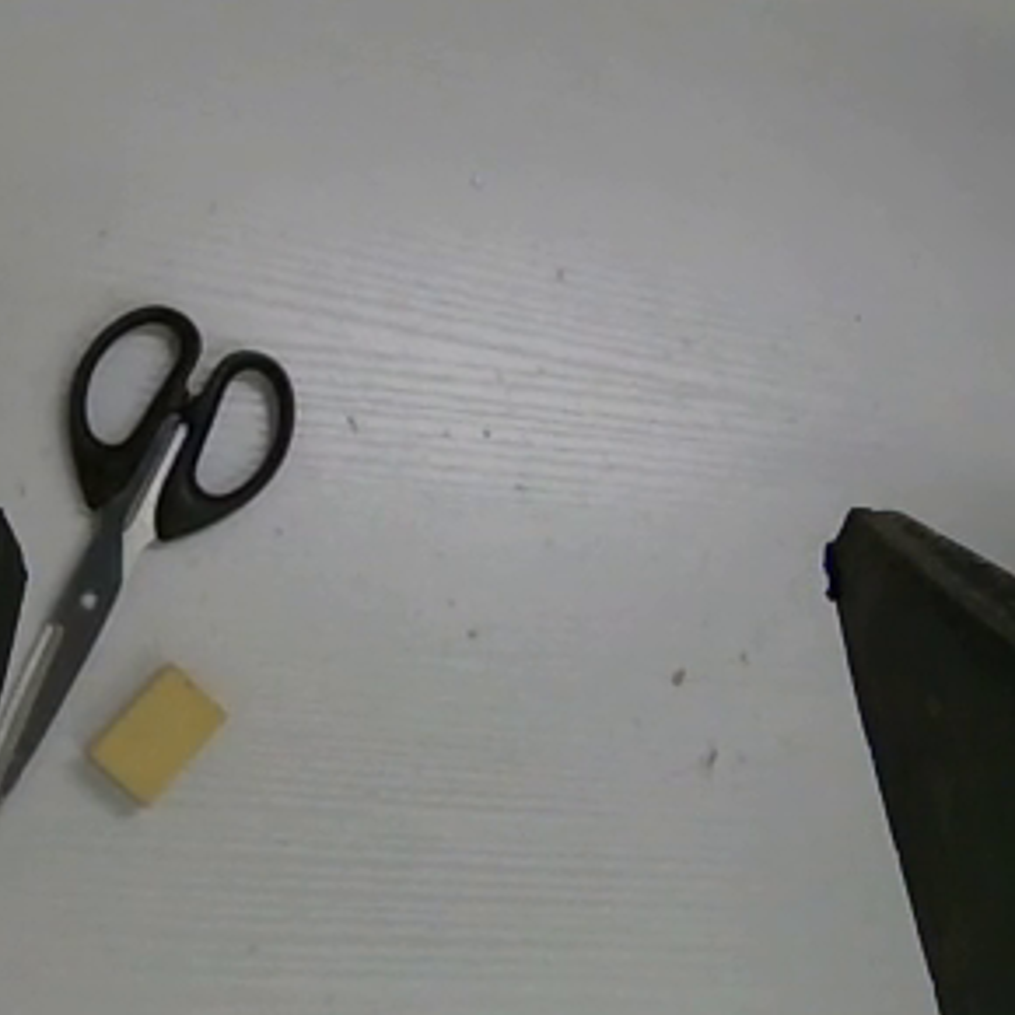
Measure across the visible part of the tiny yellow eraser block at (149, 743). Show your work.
True size ≈ 3.2 cm
Endpoints: (117, 779), (199, 688)
Apparent size = √((199 - 117)² + (779 - 688)²) = 122 px
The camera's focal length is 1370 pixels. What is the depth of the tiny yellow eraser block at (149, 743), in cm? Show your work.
Distance from the camera = focal length · true size / apparent size = 1370 · 3.2 / 122 = 35.9 cm
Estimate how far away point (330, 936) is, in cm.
38.1
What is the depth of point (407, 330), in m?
0.433
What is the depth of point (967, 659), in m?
0.112
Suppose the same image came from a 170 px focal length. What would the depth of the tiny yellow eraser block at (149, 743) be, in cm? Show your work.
Distance from the camera = focal length · true size / apparent size = 170 · 3.2 / 122 = 4.5 cm
